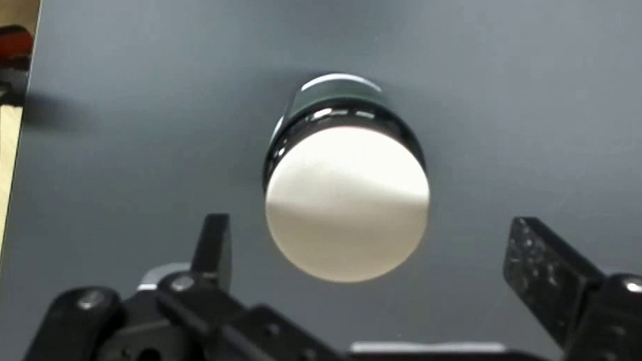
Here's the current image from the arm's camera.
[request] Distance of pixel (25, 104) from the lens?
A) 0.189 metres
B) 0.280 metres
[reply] B
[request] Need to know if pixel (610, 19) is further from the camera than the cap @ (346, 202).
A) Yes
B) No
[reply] A
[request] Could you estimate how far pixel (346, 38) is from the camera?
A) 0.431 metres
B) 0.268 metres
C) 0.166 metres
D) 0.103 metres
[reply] B
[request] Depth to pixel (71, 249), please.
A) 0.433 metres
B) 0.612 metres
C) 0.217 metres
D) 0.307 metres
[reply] D
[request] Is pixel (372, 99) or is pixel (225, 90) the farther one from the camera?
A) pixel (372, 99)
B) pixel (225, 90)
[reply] B
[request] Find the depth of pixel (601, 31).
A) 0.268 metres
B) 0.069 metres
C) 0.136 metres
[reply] A
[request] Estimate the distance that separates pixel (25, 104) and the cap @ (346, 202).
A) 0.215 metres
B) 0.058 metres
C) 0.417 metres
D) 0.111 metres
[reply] A
